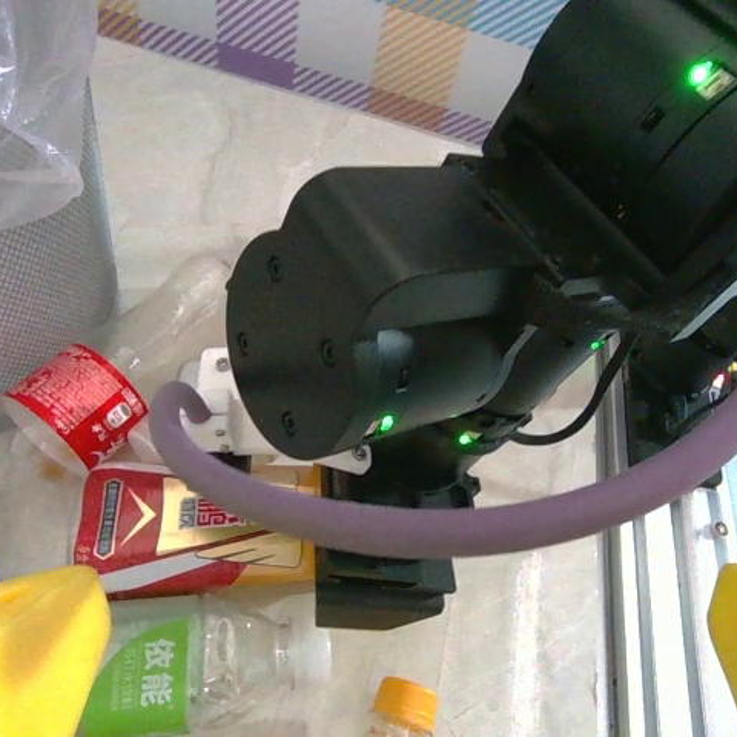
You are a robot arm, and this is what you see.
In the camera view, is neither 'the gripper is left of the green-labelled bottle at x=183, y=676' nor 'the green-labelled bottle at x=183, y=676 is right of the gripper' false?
No.

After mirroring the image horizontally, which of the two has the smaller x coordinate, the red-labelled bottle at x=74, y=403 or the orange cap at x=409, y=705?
The orange cap.

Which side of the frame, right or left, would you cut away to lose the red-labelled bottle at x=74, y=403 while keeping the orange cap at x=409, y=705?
Left.

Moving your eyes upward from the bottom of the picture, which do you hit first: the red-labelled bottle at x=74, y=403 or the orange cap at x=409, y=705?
The orange cap.

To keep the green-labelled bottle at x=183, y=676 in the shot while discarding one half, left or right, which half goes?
Right.

